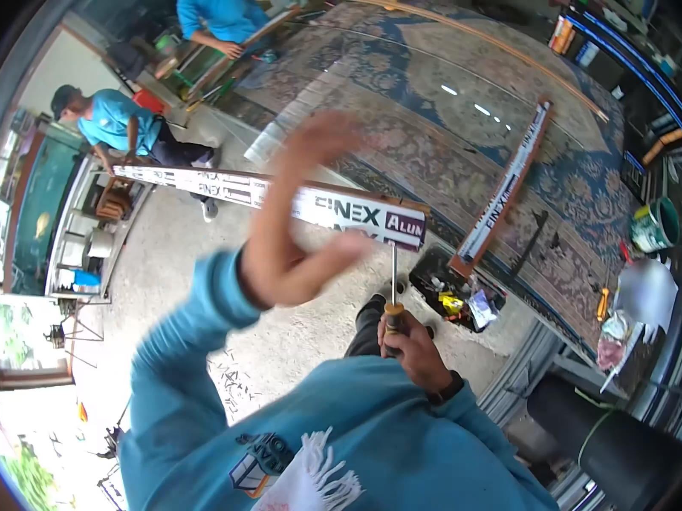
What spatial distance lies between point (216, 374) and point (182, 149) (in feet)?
5.511

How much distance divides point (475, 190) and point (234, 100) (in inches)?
42.38

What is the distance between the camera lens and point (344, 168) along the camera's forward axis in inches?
31.27

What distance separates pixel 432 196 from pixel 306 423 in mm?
665

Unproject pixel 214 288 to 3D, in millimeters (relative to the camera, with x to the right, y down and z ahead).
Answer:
(-110, 28, 208)

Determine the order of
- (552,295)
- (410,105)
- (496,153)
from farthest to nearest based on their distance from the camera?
(410,105) → (496,153) → (552,295)

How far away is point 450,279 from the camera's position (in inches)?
50.26

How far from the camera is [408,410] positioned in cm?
34.7

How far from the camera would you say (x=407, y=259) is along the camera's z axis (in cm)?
142.6

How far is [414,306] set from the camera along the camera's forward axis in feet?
4.512

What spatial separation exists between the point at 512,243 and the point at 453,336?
0.887 m

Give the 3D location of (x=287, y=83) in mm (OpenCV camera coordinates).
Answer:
(-228, -715, 905)

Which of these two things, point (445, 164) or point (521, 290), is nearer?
point (521, 290)

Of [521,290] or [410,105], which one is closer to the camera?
[521,290]

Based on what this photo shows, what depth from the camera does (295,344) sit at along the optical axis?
5.147 ft

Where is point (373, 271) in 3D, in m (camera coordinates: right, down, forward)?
(0.179, 0.092, 1.464)

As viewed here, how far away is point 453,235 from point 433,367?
1.426 ft

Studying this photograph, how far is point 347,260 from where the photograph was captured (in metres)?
0.153

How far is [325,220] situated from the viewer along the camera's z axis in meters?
0.365

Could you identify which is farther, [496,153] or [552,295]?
[496,153]

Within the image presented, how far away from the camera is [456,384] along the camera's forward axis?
0.364 m

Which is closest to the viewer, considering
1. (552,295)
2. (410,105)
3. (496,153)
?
(552,295)

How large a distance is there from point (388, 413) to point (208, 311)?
0.284 meters
